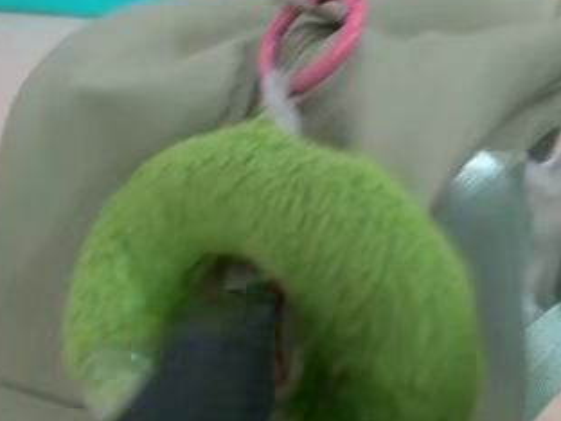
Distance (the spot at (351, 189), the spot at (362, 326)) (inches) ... 0.7
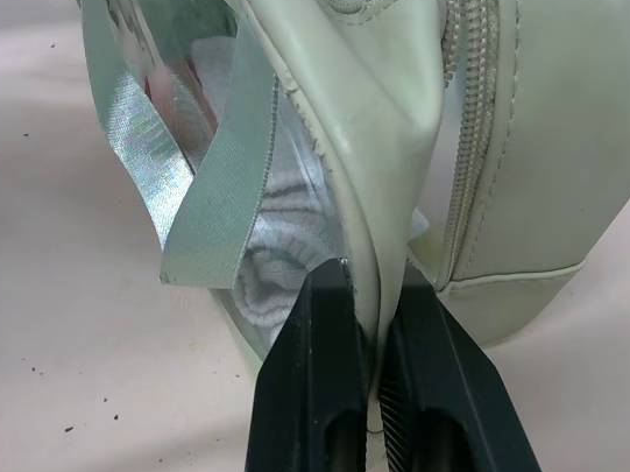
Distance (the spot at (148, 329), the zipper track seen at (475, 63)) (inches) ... 6.7
